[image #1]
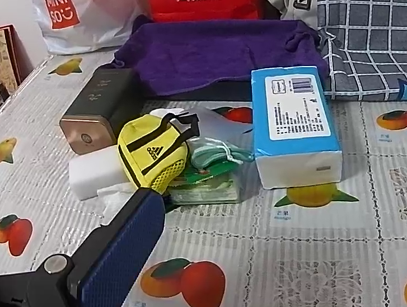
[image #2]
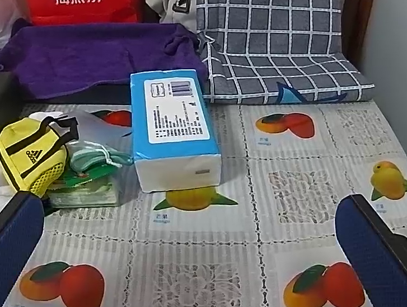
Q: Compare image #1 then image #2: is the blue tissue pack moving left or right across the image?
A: Left.
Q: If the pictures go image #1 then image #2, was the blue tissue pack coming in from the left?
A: No.
